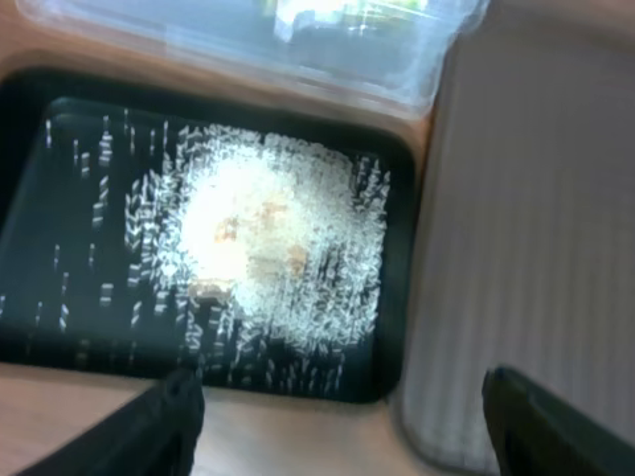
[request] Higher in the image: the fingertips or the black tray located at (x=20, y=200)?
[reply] The black tray located at (x=20, y=200)
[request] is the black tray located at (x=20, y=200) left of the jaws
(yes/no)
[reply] Yes
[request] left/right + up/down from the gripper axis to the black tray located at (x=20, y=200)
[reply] Left by 8.2 in, then down by 1.1 in
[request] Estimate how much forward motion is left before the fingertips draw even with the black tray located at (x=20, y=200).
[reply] 7.4 in
